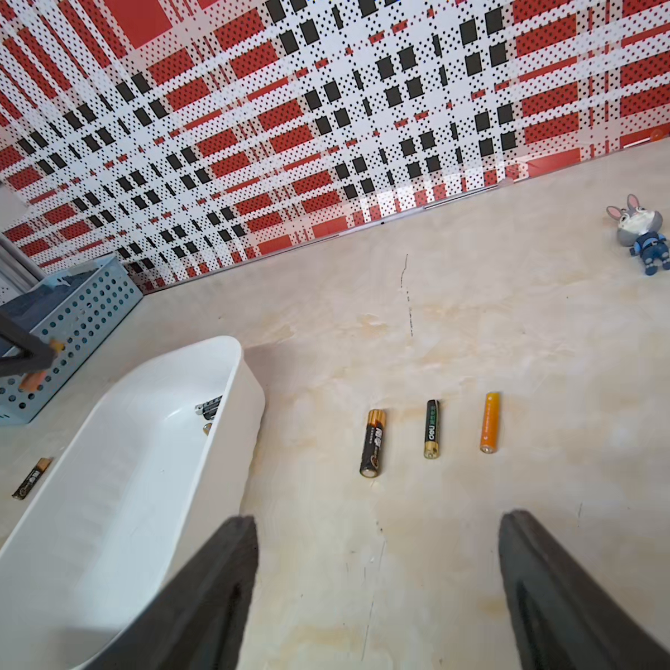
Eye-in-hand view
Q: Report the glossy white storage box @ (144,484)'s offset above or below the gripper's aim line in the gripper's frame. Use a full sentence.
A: The up/down move of the end effector in its own frame that lines it up with the glossy white storage box @ (144,484) is 19.3 cm down.
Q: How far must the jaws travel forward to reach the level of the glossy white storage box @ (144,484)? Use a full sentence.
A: Along where the gripper points, the separation between its tips and the glossy white storage box @ (144,484) is 19.3 cm.
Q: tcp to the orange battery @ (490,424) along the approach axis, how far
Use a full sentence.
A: Depth-wise, along the approach, the orange battery @ (490,424) lies in front of the fingers by 15.0 cm.
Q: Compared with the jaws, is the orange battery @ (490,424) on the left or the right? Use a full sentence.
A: For alignment with the orange battery @ (490,424), the direction of travel is right.
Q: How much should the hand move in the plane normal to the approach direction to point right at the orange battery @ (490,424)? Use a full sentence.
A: To center the orange battery @ (490,424) on the tool axis, the gripper moves 8.2 cm right and 8.8 cm down.
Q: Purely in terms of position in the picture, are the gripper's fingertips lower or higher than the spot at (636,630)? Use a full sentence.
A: The gripper's fingertips are higher in the picture.
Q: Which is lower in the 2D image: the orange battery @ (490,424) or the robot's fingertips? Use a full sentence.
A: The robot's fingertips are lower in the 2D image.
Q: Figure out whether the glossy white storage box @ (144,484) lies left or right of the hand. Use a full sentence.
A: Measured against the claw, the glossy white storage box @ (144,484) lies left.
